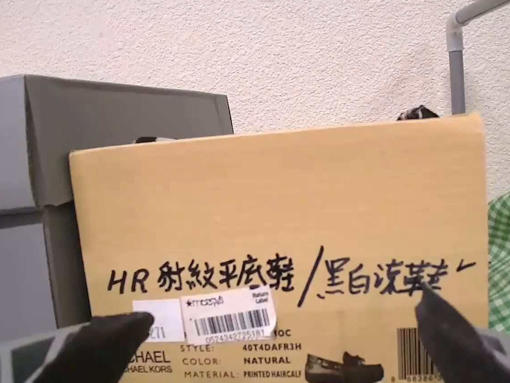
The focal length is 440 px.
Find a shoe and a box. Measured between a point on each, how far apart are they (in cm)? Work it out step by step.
Shoe: at (351, 371), depth ~ 14.8 cm
Box: at (287, 247), depth ~ 14.4 cm
Difference in the image plane ~ 4.9 cm
Depth difference = 14.8 - 14.4 = 0.4 cm
Straight-line distance = sqrt(difference in the image plane**2 + depth difference**2) = sqrt(4.9**2 + 0.4**2) = 4.9 cm
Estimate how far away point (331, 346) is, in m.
0.147
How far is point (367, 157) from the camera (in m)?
0.139
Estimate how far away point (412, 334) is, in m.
0.144
